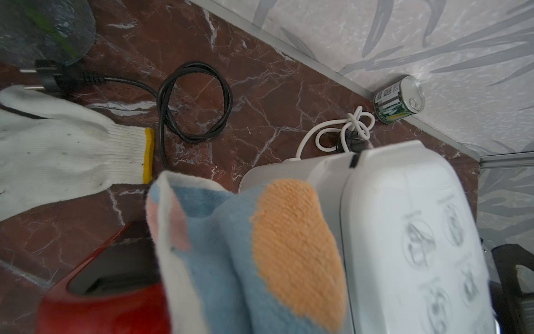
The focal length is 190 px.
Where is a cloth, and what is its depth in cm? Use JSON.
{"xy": [253, 274], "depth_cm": 5.0}
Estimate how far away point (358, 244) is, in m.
0.093
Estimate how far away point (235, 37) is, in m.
0.321
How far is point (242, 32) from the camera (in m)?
0.327
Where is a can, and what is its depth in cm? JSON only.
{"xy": [399, 101], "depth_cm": 37.6}
